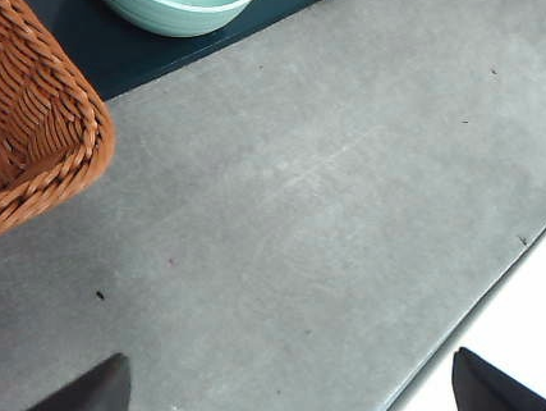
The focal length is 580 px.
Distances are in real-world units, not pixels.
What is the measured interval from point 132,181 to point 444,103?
268mm

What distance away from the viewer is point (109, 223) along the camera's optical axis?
1.081ft

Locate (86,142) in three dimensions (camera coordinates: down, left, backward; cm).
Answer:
(-2.9, 8.7, -27.7)

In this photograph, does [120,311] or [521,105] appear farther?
[521,105]

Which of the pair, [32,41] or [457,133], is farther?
[457,133]

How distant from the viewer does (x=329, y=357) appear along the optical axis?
34.7 cm

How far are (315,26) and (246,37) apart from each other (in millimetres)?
62

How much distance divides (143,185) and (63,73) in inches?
3.27

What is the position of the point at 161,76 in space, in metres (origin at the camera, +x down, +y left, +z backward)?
(-0.083, 0.072, -0.382)

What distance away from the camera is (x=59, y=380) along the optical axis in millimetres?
289

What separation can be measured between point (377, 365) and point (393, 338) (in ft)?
0.072

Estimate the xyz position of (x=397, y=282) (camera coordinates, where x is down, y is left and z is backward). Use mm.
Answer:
(52, -84, -388)

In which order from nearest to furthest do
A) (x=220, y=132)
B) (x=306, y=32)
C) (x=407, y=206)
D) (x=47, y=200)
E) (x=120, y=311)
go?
(x=47, y=200), (x=120, y=311), (x=220, y=132), (x=407, y=206), (x=306, y=32)

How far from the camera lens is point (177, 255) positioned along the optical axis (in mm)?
337

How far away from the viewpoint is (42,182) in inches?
10.29

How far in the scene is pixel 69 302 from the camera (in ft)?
1.000

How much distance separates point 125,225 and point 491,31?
0.392 metres

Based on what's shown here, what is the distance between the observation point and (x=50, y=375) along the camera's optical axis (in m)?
0.288

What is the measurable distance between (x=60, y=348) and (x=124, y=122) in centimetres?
13.9

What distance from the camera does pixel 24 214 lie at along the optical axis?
0.257 metres

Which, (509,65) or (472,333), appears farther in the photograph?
(509,65)

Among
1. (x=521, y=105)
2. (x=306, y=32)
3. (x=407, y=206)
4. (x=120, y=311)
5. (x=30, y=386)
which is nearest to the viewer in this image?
(x=30, y=386)

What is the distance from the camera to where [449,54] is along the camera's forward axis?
0.502m
